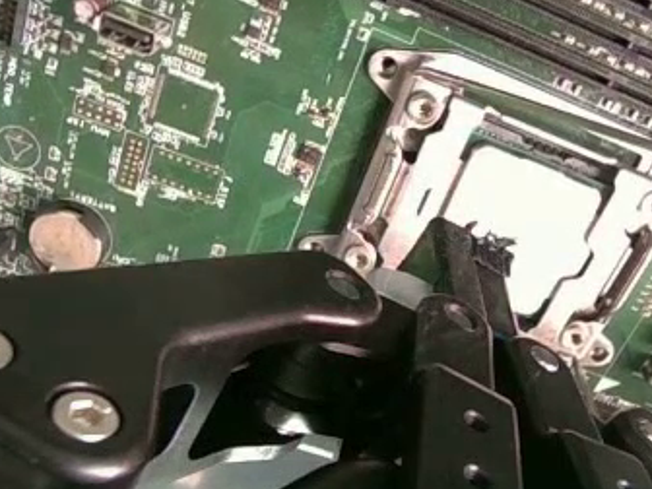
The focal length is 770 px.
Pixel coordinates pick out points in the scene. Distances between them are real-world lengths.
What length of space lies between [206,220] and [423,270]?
0.207 feet

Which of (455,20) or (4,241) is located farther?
(4,241)

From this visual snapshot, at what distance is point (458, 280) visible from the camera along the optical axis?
149 millimetres

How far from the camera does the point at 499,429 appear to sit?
9.3cm

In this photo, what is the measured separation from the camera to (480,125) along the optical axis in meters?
0.20

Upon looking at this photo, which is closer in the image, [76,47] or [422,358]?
[422,358]

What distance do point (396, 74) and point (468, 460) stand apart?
13.4 centimetres

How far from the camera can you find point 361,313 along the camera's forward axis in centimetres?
11.5

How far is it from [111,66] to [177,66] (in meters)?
0.02

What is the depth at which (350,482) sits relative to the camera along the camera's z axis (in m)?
0.08

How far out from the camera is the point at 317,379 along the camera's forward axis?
0.11 m

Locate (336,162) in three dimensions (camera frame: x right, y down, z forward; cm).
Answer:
(0.3, -2.2, 21.3)

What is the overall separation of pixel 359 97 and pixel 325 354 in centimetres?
10.8

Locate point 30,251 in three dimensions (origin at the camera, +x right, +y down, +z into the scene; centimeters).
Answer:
(-8.6, 0.2, 23.3)

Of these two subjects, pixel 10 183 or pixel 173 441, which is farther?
pixel 10 183

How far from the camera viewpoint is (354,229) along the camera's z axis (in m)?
0.21

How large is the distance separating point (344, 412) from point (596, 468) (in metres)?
0.04

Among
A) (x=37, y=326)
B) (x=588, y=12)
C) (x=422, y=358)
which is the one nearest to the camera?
(x=37, y=326)

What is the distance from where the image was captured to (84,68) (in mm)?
208

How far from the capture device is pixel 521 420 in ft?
0.36

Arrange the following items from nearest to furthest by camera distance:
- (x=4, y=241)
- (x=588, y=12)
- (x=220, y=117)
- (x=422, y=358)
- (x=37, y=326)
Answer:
(x=37, y=326)
(x=422, y=358)
(x=588, y=12)
(x=220, y=117)
(x=4, y=241)

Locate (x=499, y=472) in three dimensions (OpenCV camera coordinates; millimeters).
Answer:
(20, 26, 85)

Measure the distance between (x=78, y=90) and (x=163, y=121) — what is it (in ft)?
0.07
